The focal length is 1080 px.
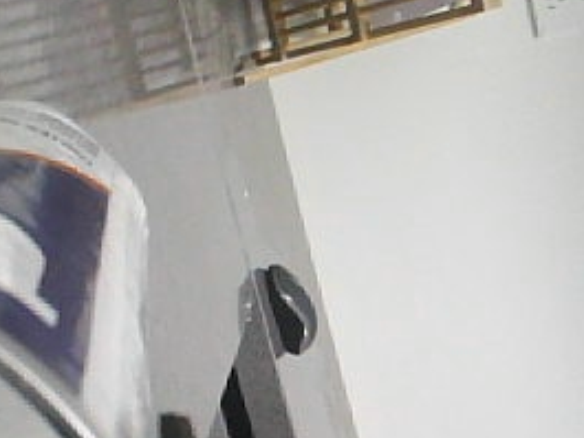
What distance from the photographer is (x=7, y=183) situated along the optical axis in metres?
0.16

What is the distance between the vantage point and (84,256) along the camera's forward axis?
155 mm

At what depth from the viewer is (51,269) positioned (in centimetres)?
13.7

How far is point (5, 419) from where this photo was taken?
19.0 cm

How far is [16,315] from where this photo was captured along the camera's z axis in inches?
4.52
